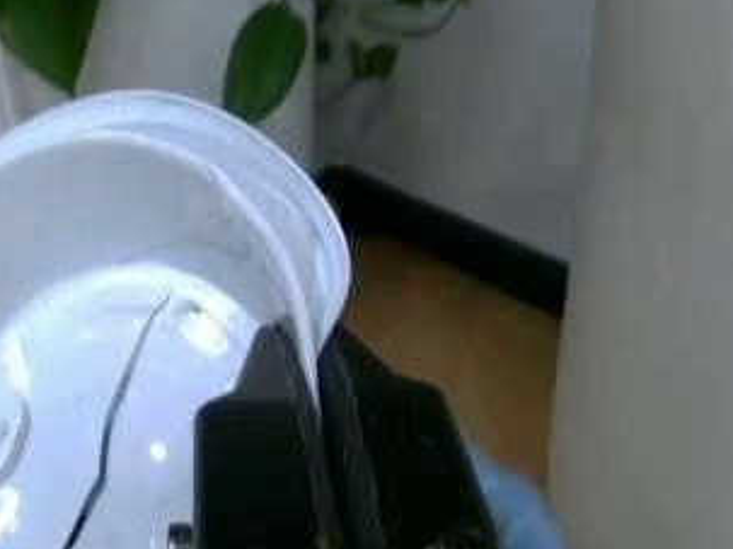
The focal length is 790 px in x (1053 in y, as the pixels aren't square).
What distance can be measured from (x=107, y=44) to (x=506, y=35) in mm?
547

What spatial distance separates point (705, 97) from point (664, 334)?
0.09 meters

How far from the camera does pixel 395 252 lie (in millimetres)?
1271

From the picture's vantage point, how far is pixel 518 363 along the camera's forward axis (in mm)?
1067

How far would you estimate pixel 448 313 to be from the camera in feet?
3.77

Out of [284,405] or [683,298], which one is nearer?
[284,405]

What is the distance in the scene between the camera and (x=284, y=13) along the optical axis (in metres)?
0.67

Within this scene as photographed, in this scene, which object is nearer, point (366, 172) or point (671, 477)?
point (671, 477)

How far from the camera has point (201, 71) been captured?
81.2 cm

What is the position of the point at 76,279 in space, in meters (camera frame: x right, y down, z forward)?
(-0.063, 0.000, 0.163)

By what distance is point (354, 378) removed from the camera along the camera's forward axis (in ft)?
0.43

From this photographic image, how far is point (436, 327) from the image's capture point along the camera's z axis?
1.12 meters

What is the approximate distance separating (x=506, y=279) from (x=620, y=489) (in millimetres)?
701

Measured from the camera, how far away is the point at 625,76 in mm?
462

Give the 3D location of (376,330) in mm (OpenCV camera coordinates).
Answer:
(10, 59, 1121)

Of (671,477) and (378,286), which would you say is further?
(378,286)

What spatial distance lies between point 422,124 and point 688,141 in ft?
2.72
